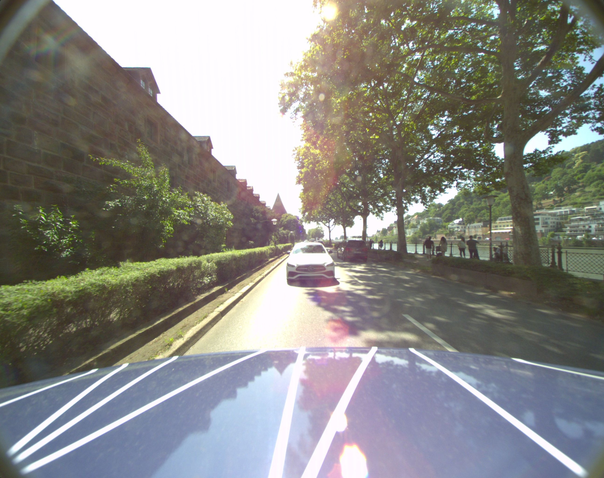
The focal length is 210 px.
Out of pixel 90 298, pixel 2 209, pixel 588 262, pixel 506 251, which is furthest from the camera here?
pixel 506 251

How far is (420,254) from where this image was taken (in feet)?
73.0

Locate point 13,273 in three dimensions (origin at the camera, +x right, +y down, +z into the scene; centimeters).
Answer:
(-696, 76, 510)

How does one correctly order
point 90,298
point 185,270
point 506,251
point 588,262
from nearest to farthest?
point 90,298, point 185,270, point 588,262, point 506,251

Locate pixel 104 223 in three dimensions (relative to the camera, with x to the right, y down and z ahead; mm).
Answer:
(-7891, -724, 8426)

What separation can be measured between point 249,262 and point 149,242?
4143 mm

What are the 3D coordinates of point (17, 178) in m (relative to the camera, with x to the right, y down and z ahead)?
(-7.95, -1.74, 5.91)

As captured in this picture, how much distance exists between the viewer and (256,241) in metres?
28.0

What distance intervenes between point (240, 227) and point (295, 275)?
21.2m

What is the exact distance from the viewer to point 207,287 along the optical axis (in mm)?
5539

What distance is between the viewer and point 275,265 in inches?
520

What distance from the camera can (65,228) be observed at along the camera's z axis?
5.75m

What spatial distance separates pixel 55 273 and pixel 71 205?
9.75ft

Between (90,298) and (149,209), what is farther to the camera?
(149,209)

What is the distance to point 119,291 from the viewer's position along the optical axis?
2.86m

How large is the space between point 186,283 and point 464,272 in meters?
9.29

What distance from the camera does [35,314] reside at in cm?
197

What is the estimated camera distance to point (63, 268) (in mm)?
6061

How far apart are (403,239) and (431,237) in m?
2.88

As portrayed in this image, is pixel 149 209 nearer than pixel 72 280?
No

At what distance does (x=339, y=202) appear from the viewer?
1709 inches

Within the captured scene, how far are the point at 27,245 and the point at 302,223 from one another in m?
70.3

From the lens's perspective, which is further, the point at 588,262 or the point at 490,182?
the point at 490,182
